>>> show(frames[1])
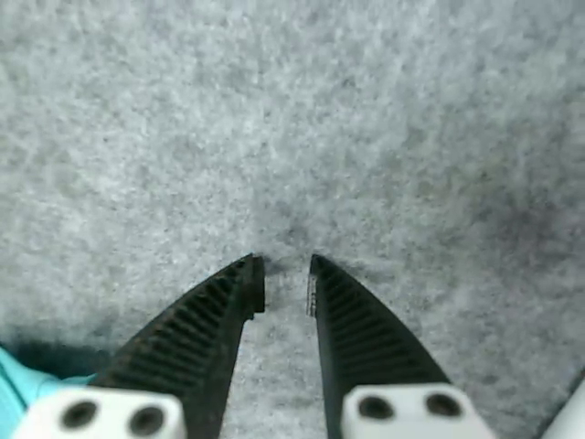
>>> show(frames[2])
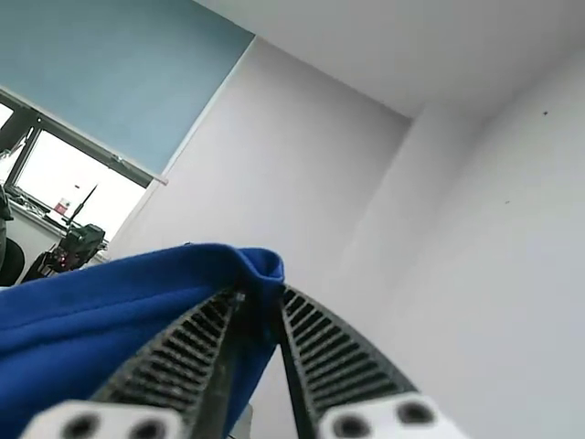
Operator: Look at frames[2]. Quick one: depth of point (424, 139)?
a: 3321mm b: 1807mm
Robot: b
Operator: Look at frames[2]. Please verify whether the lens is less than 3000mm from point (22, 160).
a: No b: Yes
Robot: b
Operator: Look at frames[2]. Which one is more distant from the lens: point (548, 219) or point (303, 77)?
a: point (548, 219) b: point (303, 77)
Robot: b
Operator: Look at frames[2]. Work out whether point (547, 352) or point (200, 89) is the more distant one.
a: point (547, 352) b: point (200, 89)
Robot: b
